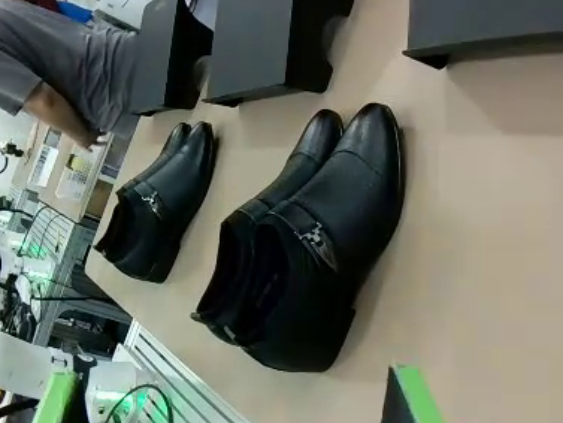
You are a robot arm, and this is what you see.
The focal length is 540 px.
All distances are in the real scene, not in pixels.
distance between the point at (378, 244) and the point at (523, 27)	22.8 centimeters
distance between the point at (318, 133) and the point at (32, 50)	97.3 centimeters
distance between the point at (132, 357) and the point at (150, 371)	11.3 centimeters
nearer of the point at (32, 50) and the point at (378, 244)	the point at (378, 244)
